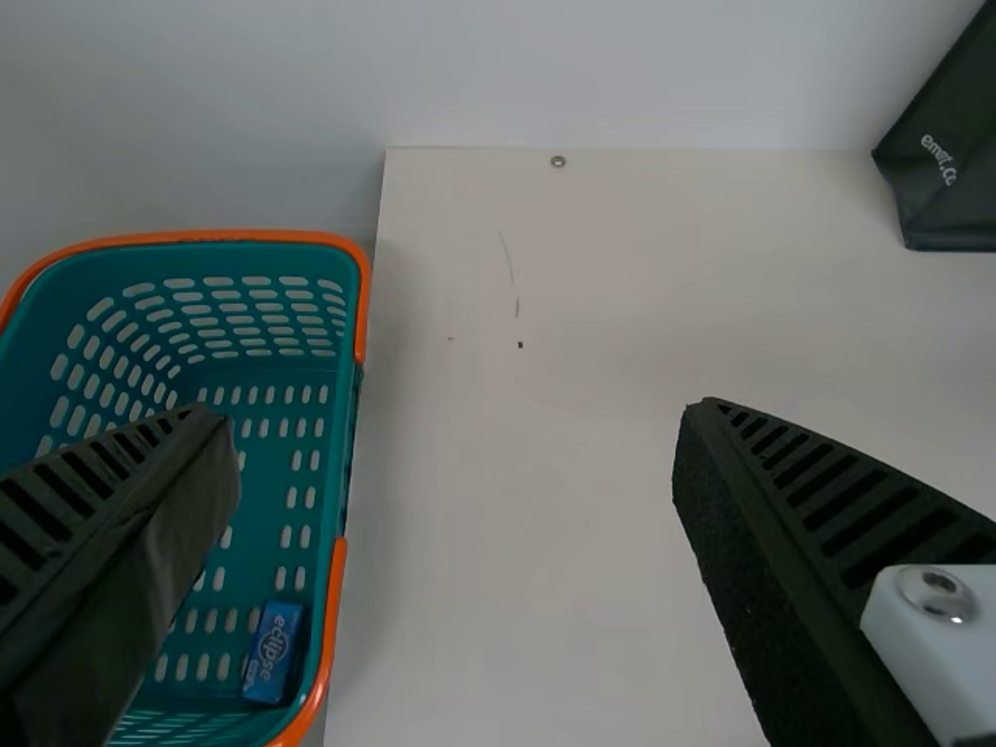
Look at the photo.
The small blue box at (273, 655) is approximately 3.7 cm in width.
